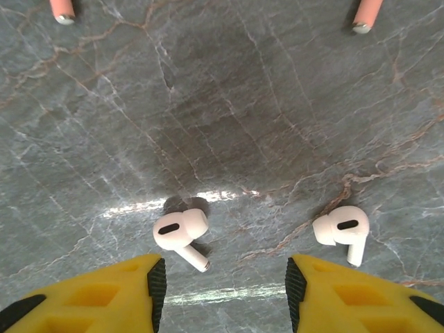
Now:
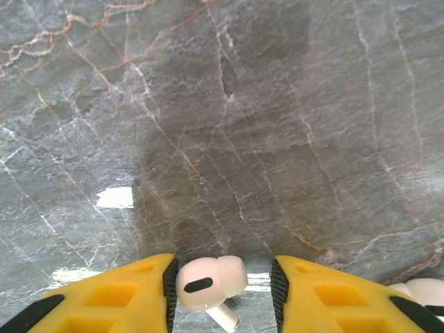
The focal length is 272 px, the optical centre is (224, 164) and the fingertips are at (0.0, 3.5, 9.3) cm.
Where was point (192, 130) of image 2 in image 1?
[150, 116]
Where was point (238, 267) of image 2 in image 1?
[200, 217]
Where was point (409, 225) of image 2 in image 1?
[320, 167]
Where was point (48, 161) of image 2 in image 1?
[52, 153]
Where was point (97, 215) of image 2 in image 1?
[91, 190]
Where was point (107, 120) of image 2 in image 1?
[90, 116]
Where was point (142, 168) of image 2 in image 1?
[119, 149]
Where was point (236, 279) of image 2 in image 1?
[199, 226]
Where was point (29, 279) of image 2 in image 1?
[45, 252]
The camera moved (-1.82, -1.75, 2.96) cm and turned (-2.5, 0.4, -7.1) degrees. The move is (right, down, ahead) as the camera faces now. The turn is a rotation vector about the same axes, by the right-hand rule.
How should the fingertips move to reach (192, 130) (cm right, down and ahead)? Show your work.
Same point in image 1: (150, 116)
Lens distortion: small
With the camera's turn undone = (150, 116) rotated by (2.5, -0.4, 7.1) degrees = (155, 95)
Disparity in x = 155 − 192 = -37 px
Pixels from centre = 155 − 224 = -69 px
Depth = (focal length × move right − pixels from centre × move ahead) ÷ disparity = (272 × (-1.82) − (-69) × 2.96) ÷ (-37) = (-495.04 − (-204.24)) ÷ (-37) = -290.8 ÷ (-37) = 7.9 cm
Right of the camera = (x − centre x) × depth ÷ focal length = (192 − 224) × 7.9 ÷ 272 = -0.9 cm
Down from the camera = (y − centre y) × depth ÷ focal length = (130 − 164) × 7.9 ÷ 272 = -1.0 cm
Offset = (right, down, depth) − fingertips = (-0.9, -1.0, 7.9) − (0.0, 3.5, 9.3) = (-0.9, -4.5, -1.4) cm
Between the fingers? no
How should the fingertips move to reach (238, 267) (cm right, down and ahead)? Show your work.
Same point in image 1: (200, 217)
Lens distortion: small
With the camera's turn undone = (200, 217) rotated by (2.5, -0.4, 7.1) degrees = (193, 201)
Disparity in y = 201 − 267 = -66 px
Pixels from centre = 201 − 164 = 37 px
Depth = (focal length × move down − pixels from centre × move ahead) ÷ disparity = (272 × (-1.75) − 37 × 2.96) ÷ (-66) = (-476 − 109.52) ÷ (-66) = -585.52 ÷ (-66) = 8.9 cm
Right of the camera = (x − centre x) × depth ÷ focal length = (238 − 224) × 8.9 ÷ 272 = 0.5 cm
Down from the camera = (y − centre y) × depth ÷ focal length = (267 − 164) × 8.9 ÷ 272 = 3.4 cm
Offset = (right, down, depth) − fingertips = (0.5, 3.4, 8.9) − (0.0, 3.5, 9.3) = (0.5, -0.1, -0.4) cm
Between the fingers? yes
